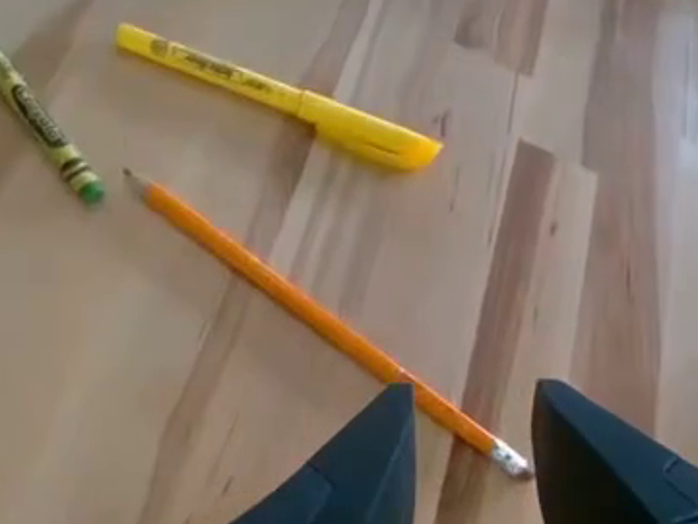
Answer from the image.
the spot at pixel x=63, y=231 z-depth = 226 mm
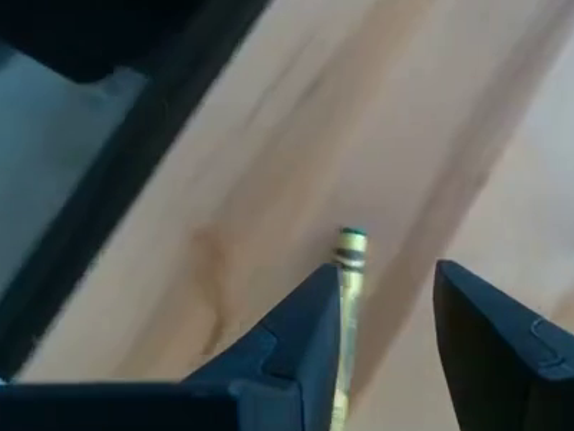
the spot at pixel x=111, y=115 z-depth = 180 mm
